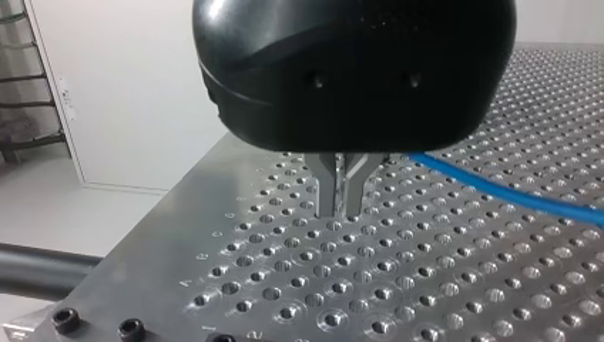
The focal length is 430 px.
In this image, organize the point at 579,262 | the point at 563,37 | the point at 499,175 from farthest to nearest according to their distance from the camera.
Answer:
the point at 563,37 → the point at 499,175 → the point at 579,262

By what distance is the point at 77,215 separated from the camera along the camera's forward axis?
1474 mm

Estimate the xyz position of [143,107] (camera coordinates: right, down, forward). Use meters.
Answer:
(-0.540, -0.253, 1.430)

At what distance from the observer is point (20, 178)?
5.616ft

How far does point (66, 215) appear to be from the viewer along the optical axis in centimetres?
147.5

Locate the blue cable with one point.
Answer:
(499, 187)

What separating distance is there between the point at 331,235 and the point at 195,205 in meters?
0.089

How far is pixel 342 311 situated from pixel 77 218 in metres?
1.491

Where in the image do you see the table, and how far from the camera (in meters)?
(428,284), 0.205 meters

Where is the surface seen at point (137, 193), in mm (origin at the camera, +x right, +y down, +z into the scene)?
(-627, 32, 1606)

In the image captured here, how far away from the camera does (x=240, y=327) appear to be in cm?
18.3

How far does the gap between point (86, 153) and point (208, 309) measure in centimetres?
158.6

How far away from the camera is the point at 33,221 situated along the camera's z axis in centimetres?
145.0

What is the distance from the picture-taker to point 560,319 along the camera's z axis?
186 millimetres

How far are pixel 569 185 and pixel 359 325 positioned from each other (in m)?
0.192

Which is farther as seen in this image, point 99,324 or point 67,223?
point 67,223

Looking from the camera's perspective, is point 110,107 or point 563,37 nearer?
point 563,37

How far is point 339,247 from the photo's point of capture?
0.231 m

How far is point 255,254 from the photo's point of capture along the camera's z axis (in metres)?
0.226
